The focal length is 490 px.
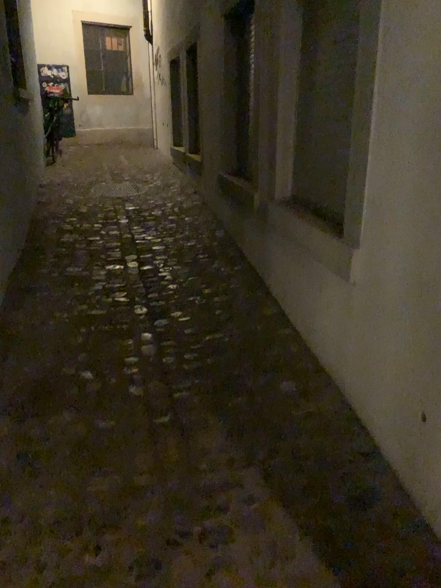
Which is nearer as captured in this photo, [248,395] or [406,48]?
[406,48]

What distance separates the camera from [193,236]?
13.3ft

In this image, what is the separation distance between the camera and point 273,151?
292 centimetres

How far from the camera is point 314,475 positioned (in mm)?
1669

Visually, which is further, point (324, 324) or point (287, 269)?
point (287, 269)

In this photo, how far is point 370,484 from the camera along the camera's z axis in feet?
5.34

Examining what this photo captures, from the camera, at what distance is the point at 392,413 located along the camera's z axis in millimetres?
1620

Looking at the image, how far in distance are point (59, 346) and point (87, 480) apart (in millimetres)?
921

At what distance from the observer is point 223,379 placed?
2.21m

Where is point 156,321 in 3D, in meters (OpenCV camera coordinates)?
(-0.35, 0.19, 2.71)

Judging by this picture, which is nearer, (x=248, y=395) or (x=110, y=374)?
(x=248, y=395)

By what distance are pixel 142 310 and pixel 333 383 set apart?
1220 millimetres

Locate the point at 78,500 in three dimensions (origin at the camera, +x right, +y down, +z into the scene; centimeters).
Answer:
(-46, 69, 158)

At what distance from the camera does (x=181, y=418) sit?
1.98 m

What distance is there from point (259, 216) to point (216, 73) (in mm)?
1544

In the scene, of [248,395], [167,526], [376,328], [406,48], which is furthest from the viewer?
[248,395]

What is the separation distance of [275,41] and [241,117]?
116 cm

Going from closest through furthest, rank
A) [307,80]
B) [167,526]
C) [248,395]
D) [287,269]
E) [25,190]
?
[167,526], [248,395], [307,80], [287,269], [25,190]

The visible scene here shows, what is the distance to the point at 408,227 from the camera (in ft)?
4.80

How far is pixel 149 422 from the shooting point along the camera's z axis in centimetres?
195

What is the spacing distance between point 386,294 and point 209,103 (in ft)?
9.98

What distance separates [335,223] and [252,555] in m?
1.41

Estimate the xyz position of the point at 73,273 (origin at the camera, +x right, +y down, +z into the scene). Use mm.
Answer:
(-994, -97, 3312)
